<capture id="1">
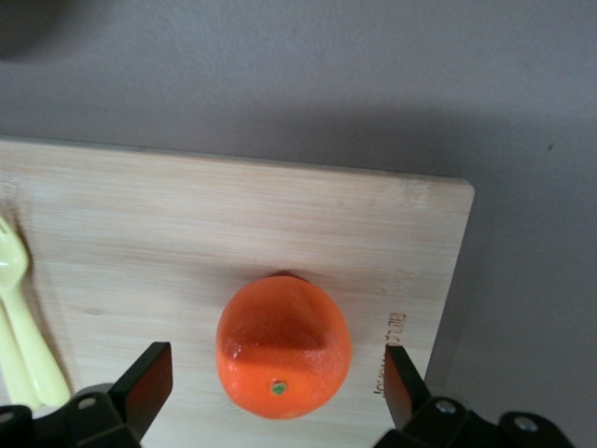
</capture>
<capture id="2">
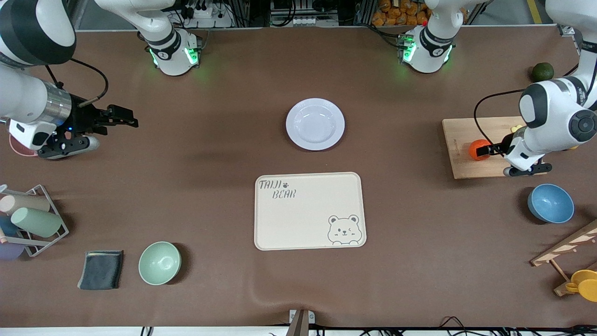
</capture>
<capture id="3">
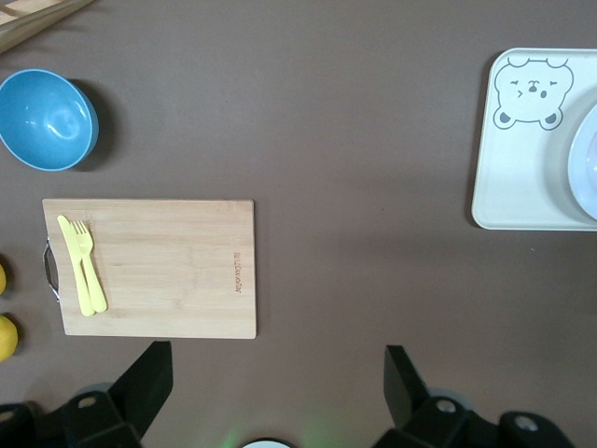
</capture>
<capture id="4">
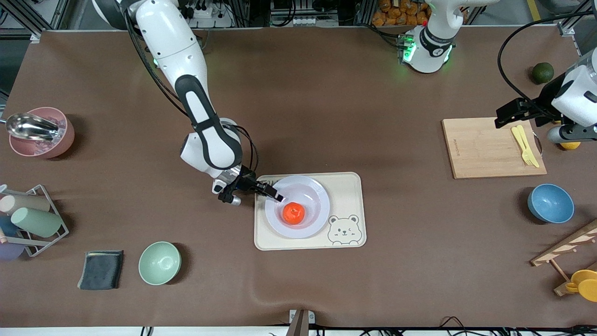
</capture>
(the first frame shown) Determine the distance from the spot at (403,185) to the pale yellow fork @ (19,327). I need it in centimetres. around 26 cm
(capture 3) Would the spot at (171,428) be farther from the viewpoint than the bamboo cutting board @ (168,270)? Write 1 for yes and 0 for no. 1
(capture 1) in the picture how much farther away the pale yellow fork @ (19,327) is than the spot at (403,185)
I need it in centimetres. around 4 cm
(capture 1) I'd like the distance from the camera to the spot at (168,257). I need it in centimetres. around 22 cm
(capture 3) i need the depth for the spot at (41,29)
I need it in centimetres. around 51 cm
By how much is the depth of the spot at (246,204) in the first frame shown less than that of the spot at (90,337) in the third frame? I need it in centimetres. 43 cm
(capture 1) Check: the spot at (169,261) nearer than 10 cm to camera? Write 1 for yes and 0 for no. 0
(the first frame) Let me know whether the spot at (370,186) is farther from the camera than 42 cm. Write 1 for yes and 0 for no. 0
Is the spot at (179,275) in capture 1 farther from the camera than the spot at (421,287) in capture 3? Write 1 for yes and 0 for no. 0
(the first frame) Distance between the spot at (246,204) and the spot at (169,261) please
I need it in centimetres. around 6 cm
